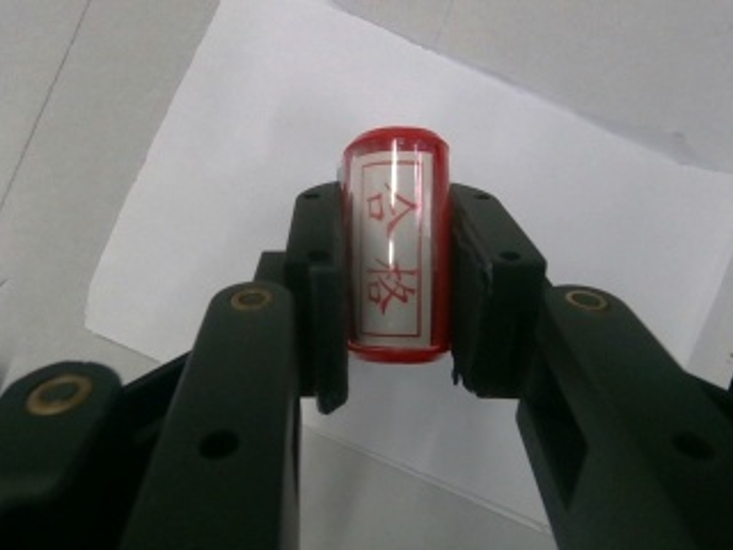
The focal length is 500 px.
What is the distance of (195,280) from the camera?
0.424 ft

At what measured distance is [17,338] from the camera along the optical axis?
0.130m

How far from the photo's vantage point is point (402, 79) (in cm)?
13.3

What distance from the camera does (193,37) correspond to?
0.134 meters

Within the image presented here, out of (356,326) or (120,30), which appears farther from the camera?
(120,30)

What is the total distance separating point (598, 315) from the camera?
0.253 ft

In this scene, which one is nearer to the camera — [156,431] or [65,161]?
[156,431]

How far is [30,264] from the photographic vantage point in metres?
0.131

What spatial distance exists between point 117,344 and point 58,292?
0.021m

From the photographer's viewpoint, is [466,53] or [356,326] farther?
[466,53]

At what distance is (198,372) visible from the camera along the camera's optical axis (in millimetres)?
63

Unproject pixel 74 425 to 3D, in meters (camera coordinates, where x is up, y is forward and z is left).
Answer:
(-0.017, 0.056, 0.033)

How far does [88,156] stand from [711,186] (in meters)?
0.170

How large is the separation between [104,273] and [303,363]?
7.2cm

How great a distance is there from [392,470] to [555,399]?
0.065 m

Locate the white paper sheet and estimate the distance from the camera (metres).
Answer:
[580, 216], 0.135 metres

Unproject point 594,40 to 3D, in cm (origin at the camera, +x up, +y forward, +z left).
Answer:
(6.5, 13.8, -6.3)

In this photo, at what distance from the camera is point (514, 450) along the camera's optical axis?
0.132 meters
